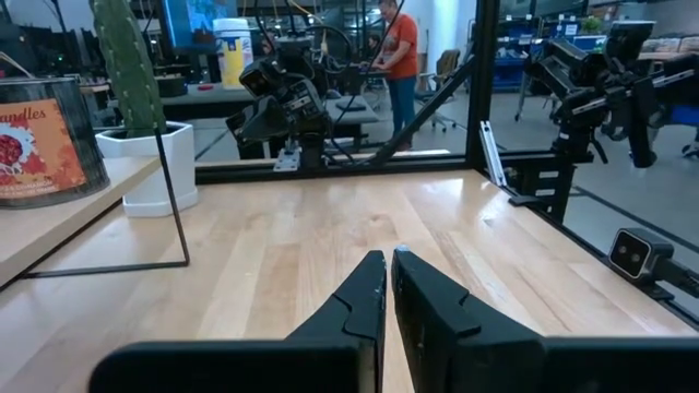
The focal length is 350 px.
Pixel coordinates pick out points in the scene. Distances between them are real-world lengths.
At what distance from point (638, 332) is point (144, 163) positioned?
518 millimetres

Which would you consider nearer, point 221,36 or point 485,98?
point 485,98

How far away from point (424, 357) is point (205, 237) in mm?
513

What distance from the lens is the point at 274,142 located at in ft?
3.68

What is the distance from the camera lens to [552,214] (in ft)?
2.78

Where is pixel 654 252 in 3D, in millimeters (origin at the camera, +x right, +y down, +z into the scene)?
(321, 56, 371)

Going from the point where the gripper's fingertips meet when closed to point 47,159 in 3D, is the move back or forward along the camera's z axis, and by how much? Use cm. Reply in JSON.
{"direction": "forward", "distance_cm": 15.0}

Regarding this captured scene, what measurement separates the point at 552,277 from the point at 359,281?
0.41 metres

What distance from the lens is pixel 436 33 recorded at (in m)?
4.92

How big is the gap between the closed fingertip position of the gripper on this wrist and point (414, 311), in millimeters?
30

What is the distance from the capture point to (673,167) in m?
3.48

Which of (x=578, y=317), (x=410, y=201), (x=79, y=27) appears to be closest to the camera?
(x=578, y=317)

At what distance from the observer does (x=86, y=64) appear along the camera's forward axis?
15.238ft

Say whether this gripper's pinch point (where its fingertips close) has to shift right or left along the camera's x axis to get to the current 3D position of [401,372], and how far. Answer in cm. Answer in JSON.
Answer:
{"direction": "right", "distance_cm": 3.1}

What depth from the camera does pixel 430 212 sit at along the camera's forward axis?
1.937 ft

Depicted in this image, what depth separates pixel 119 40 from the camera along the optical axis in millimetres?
527

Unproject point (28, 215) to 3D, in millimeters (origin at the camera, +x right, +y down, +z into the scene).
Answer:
(-233, 11, 252)

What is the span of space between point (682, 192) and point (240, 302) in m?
3.84

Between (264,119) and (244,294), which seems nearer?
(244,294)

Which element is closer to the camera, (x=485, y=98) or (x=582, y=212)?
(x=485, y=98)

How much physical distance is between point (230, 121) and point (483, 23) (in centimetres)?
52.4

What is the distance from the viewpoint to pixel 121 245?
51.4 centimetres

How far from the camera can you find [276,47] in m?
0.59

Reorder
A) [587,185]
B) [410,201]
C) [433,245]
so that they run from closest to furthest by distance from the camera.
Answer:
[433,245]
[410,201]
[587,185]

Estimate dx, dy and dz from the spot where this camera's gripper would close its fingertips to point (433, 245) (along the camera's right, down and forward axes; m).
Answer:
(0.102, 0.043, 0.380)

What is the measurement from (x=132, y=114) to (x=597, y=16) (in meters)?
5.64

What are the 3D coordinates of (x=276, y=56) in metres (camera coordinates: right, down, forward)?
(-0.126, -0.240, 0.588)
